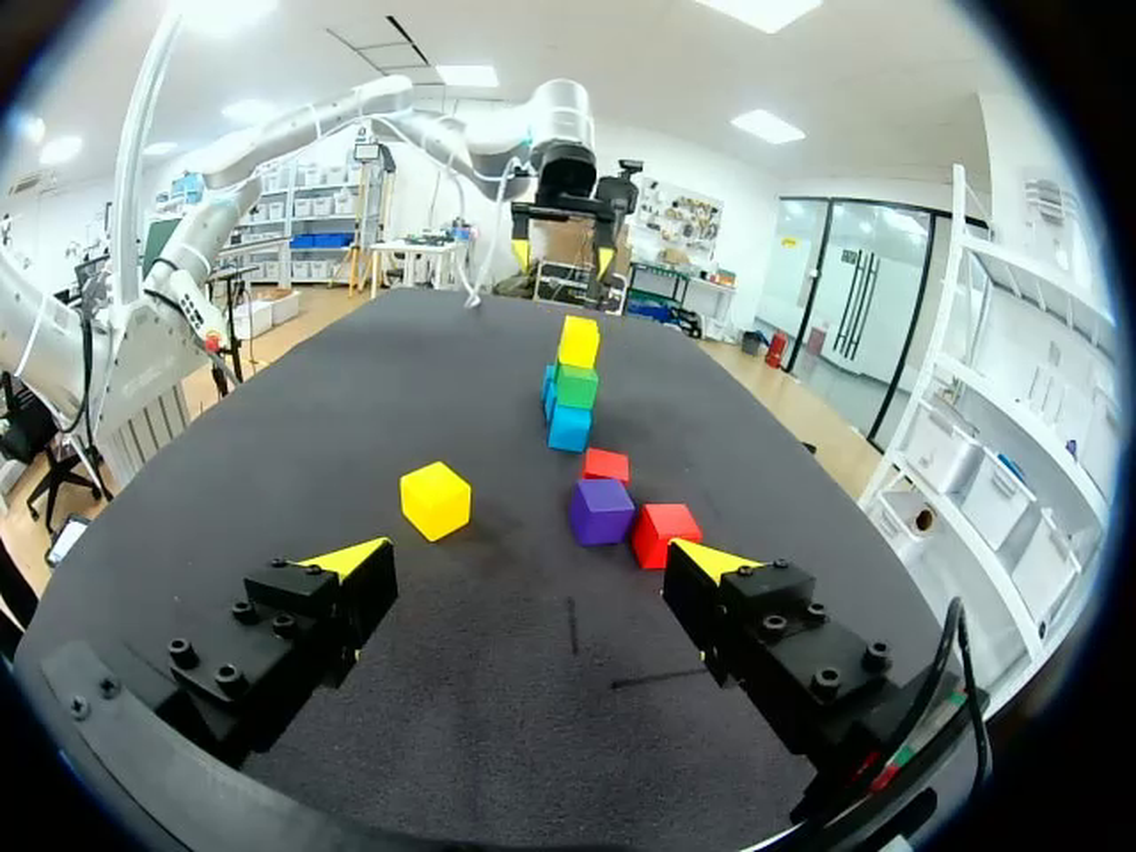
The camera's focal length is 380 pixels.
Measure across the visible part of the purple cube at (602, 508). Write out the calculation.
Physical size ≈ 4.0 cm
Edge pixels: (602, 480), (602, 544)
Apparent size = 544 - 480 = 64 px
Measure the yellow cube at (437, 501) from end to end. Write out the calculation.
Physical size ≈ 4.1 cm
Edge pixels: (421, 468), (452, 530)
Apparent size = √((452 - 421)² + (530 - 468)²) = 69 px
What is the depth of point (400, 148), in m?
3.510
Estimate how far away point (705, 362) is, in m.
0.643
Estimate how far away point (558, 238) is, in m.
4.067
